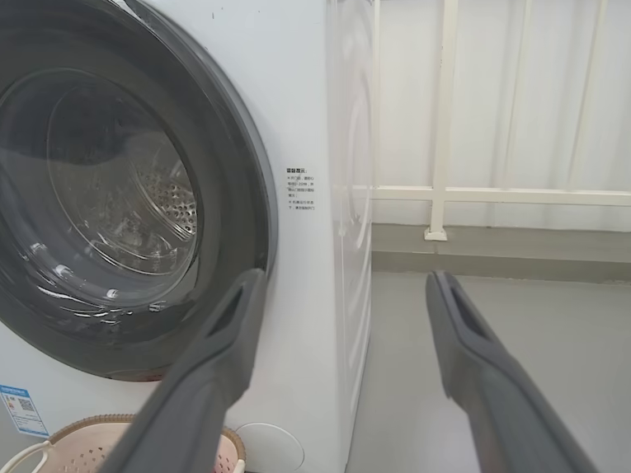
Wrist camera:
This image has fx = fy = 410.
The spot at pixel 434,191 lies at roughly 132.6 centimetres from the camera.
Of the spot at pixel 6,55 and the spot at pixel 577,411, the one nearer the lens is the spot at pixel 6,55.
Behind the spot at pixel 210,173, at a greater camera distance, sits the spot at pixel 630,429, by 25.1 centimetres.
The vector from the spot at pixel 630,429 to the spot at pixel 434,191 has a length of 83.7 centimetres.
